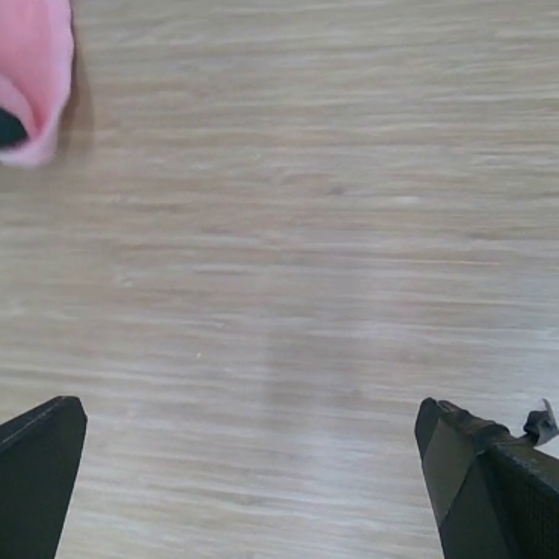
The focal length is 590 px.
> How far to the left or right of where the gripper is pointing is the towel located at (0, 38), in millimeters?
Looks like 166 millimeters left.
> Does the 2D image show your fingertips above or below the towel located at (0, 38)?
In the 2D image, the fingertips are below the towel located at (0, 38).
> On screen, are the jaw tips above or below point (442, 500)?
The jaw tips appear above point (442, 500) in the shot.
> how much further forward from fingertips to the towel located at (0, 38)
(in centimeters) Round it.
31 centimeters along the approach axis.
